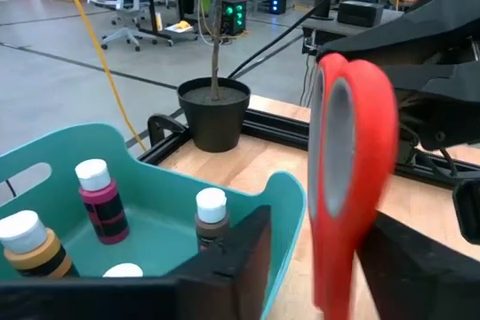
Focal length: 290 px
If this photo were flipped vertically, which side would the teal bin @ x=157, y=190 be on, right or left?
left
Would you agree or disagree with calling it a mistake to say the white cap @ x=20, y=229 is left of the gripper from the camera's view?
disagree
